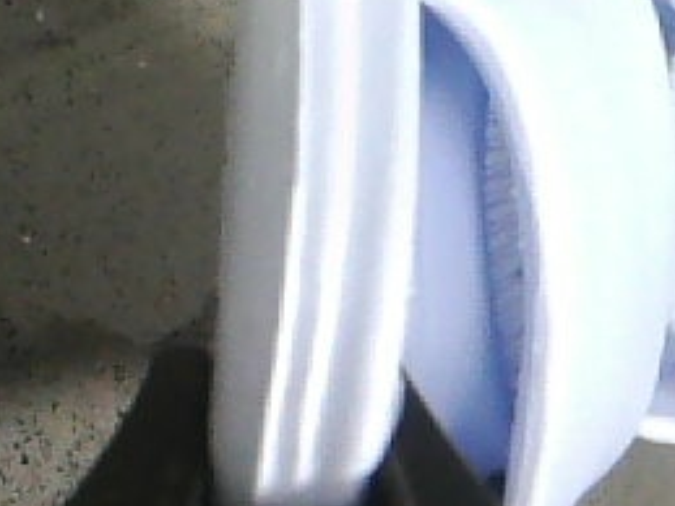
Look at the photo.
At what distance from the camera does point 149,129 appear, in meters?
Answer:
Approx. 0.366 meters
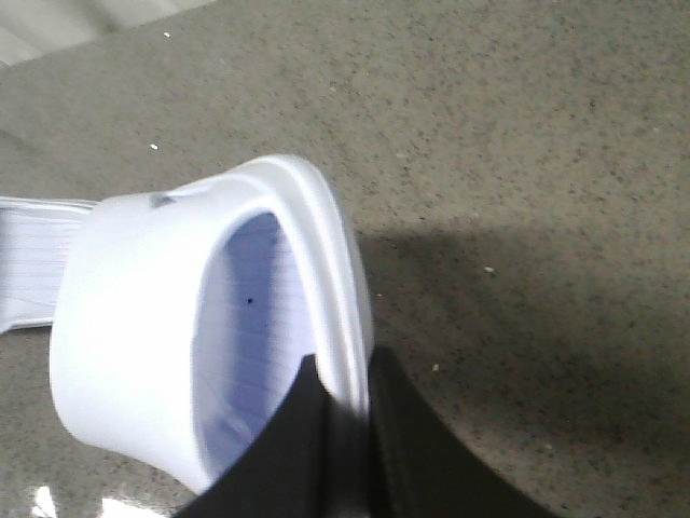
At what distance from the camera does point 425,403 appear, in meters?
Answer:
Approx. 0.089 meters
